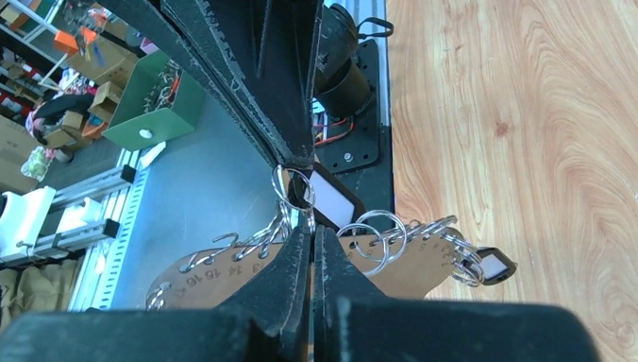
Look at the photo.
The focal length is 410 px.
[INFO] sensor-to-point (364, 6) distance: 24.0 inches
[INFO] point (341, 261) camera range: 4.1 inches
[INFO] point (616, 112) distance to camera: 13.8 inches
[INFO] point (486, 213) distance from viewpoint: 14.6 inches
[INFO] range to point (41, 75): 158.5 inches
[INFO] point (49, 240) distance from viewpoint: 30.7 inches
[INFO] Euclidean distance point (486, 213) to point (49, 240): 31.5 inches
